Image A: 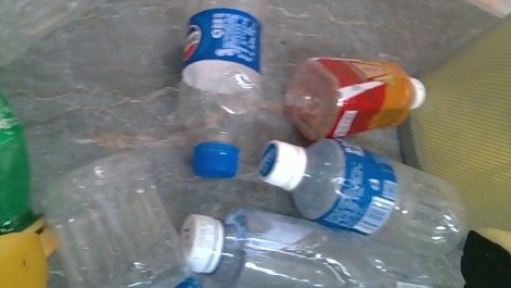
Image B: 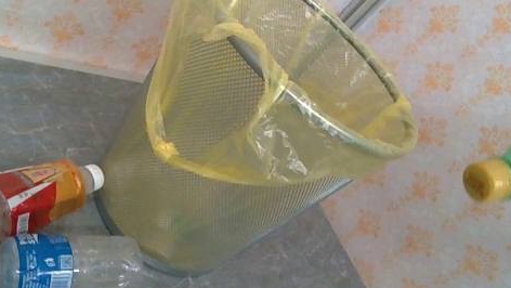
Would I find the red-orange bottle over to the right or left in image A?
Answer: right
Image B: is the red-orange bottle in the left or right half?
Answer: left
